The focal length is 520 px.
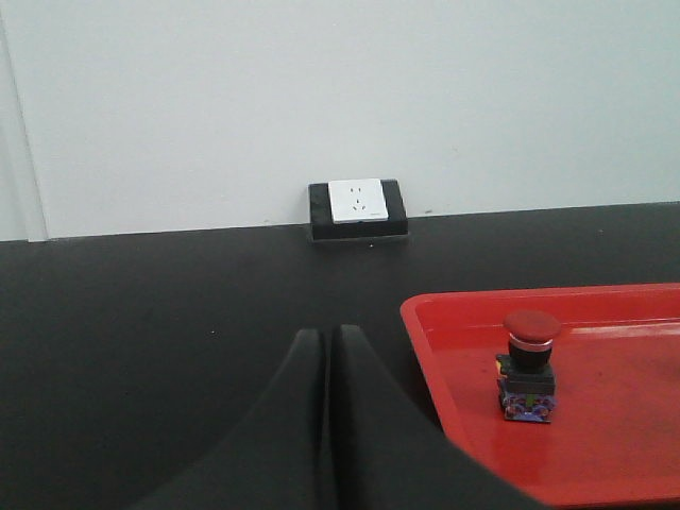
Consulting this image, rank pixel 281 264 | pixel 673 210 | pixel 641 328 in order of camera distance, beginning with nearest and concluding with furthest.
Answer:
pixel 641 328
pixel 281 264
pixel 673 210

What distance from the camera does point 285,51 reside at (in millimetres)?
794

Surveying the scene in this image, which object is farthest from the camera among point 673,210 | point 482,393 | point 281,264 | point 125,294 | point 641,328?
point 673,210

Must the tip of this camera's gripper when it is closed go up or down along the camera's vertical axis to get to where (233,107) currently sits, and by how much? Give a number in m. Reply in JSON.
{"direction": "up", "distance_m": 0.224}

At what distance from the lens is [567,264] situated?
26.70 inches

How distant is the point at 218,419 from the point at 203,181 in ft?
1.671

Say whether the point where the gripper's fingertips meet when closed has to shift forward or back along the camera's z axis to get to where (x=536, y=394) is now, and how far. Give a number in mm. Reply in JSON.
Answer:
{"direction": "forward", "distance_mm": 259}

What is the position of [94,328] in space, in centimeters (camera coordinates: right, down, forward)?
(-24.9, 10.2, 55.7)

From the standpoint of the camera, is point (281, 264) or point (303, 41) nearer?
point (281, 264)

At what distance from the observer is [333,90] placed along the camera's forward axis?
818mm

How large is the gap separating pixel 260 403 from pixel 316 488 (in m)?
0.017

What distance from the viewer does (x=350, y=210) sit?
0.808 metres

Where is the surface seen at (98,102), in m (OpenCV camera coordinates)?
(-0.349, -0.197, 0.796)

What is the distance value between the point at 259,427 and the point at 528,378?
0.346m

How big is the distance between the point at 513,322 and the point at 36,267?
2.148 feet

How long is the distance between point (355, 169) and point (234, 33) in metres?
0.279

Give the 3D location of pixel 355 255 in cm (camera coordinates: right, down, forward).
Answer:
(3.8, 3.3, 73.6)

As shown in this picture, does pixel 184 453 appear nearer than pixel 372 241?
Yes

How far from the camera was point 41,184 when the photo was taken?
830 mm

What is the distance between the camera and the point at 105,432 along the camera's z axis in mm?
398

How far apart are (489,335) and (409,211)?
0.411m

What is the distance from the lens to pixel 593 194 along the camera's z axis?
0.912 m

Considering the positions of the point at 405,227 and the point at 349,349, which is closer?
the point at 349,349

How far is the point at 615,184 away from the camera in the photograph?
0.909 metres

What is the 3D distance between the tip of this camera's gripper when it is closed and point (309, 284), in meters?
0.530

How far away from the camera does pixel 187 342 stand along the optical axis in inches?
20.59

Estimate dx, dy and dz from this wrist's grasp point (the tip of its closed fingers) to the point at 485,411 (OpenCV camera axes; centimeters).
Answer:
(11.9, 10.7, 28.0)
